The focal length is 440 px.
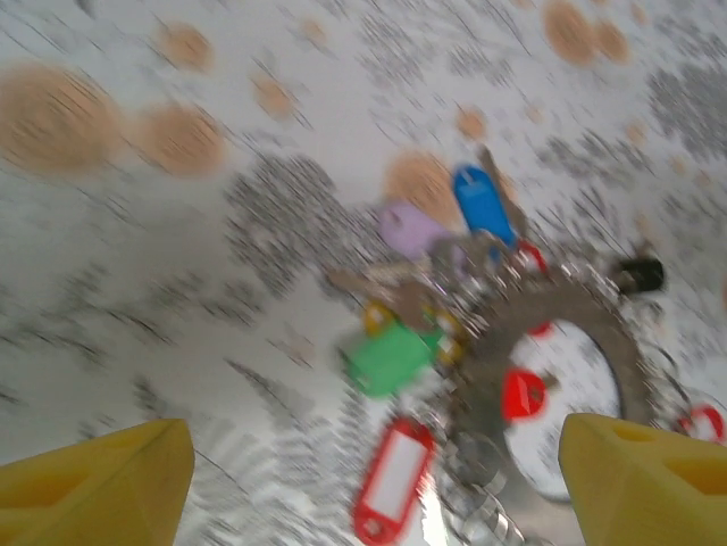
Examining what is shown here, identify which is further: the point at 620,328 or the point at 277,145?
the point at 620,328

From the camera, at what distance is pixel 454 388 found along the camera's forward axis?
0.640 feet

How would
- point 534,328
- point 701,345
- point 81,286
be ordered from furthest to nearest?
point 701,345 → point 534,328 → point 81,286

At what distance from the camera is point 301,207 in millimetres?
181

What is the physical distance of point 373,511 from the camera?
0.552 ft

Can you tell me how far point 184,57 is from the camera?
172 mm

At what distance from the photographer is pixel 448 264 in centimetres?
20.6

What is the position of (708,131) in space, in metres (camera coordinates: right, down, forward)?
(0.261, -0.109, 0.336)

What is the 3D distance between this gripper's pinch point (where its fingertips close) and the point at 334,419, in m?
0.08

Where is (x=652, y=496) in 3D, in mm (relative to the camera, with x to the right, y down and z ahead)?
(42, 33, 64)

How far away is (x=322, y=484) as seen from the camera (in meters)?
0.16

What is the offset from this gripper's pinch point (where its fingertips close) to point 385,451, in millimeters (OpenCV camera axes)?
(5, 36, 82)

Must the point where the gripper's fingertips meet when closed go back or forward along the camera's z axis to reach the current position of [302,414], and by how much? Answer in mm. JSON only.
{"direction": "forward", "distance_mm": 72}

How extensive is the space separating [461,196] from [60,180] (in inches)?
6.47

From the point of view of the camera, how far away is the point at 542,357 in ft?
0.72

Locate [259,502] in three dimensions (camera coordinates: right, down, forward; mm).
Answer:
(-38, 80, 153)

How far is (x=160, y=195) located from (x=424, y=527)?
16.4 centimetres

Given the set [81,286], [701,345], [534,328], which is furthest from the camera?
[701,345]

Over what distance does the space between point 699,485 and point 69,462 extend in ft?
0.34

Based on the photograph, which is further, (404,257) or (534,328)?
(534,328)

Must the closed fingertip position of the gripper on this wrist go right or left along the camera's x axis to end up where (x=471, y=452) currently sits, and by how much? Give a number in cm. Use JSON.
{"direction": "right", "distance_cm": 4.4}

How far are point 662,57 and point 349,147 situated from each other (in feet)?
0.93

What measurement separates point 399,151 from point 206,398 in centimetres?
13.4

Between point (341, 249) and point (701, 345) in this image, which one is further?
point (701, 345)

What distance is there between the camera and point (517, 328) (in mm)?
216

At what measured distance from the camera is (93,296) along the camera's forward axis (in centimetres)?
14.4

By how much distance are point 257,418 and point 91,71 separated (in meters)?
0.14
